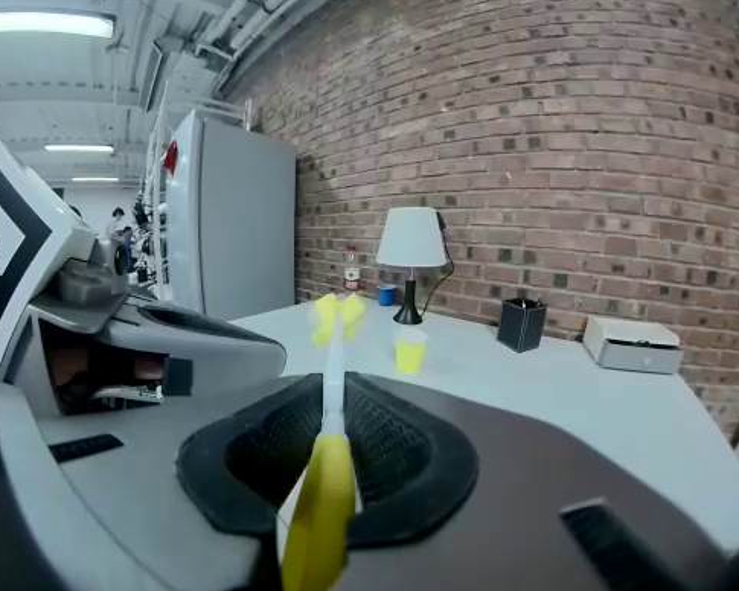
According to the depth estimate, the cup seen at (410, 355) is 47 cm from the camera.
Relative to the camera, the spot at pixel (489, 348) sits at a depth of 59 cm.
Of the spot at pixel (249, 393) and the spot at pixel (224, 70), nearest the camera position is the spot at pixel (249, 393).
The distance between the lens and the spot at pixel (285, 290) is 113 cm.
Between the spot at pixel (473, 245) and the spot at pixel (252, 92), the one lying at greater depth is the spot at pixel (252, 92).
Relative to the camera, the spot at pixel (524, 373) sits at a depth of 46 cm.
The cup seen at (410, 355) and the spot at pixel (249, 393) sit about 42 cm from each other.
